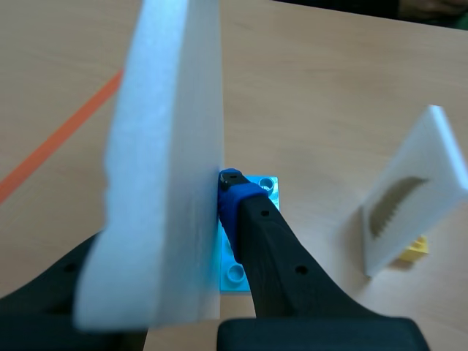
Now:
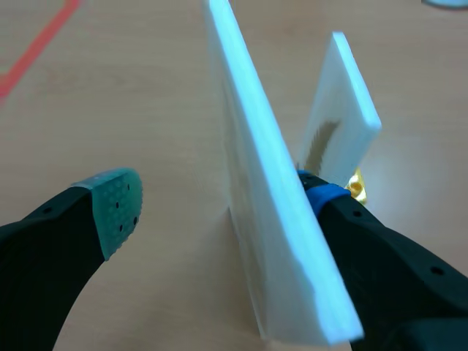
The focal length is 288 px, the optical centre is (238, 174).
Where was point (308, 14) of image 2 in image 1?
[384, 71]
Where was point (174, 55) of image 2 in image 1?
[257, 86]
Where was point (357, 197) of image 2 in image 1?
[418, 248]
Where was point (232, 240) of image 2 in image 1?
hidden
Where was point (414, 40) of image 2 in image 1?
out of view
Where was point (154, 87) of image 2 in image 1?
[237, 111]
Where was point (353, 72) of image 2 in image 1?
[450, 142]
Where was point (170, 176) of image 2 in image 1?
hidden
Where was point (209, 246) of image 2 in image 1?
hidden
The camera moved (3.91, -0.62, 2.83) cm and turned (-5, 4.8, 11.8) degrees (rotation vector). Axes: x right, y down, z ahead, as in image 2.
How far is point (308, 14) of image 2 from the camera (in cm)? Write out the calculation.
In image 1: (384, 71)
Lens distortion: small
Without the rotation = (384, 71) rotated by (5, -4.8, -11.8) degrees = (334, 20)
Disparity in x = 334 − 308 = 26 px
Pixels from centre = 334 − 238 = 96 px
Depth = (focal length × move right − pixels from centre × move ahead) ÷ disparity = (288 × 3.91 − 96 × 2.83) ÷ 26 = (1126.08 − 271.68) ÷ 26 = 854.4 ÷ 26 = 32.9 cm
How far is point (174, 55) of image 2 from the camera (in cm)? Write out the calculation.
In image 1: (257, 86)
Lens distortion: small
Without the rotation = (257, 86) rotated by (5, -4.8, -11.8) degrees = (212, 58)
Disparity in x = 212 − 174 = 38 px
Pixels from centre = 212 − 238 = -26 px
Depth = (focal length × move right − pixels from centre × move ahead) ÷ disparity = (288 × 3.91 − (-26) × 2.83) ÷ 38 = (1126.08 − (-73.58)) ÷ 38 = 1199.66 ÷ 38 = 31.6 cm
